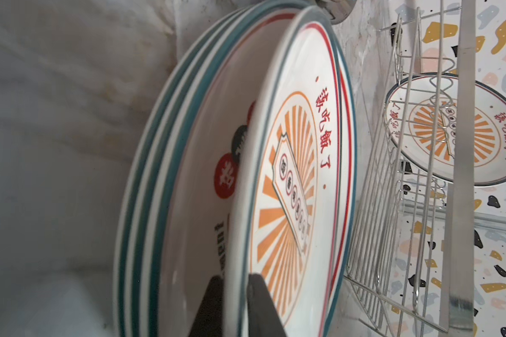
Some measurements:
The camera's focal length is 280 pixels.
Q1. Should the jaws be shifted right to match up with the plate @ (501, 149)?
A: Yes
B: No
A1. A

Q2. From where this photo was taken, how far away is the plate @ (501, 149)?
A: 8.6 centimetres
B: 34.8 centimetres
C: 17.3 centimetres
A2. B

